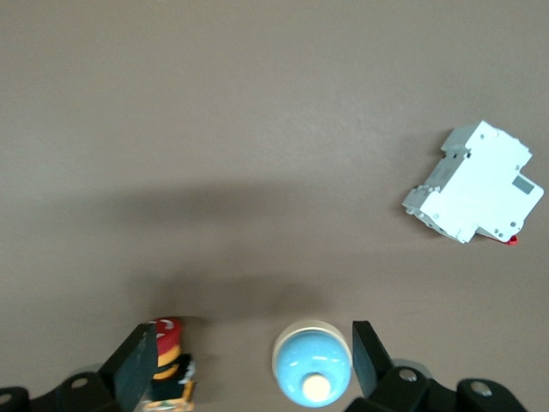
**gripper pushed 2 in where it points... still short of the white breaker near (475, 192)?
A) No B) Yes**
B

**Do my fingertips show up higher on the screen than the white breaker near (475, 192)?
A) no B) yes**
A

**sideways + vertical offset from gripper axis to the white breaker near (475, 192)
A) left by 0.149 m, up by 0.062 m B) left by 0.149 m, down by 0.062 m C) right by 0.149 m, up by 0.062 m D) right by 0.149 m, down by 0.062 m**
C

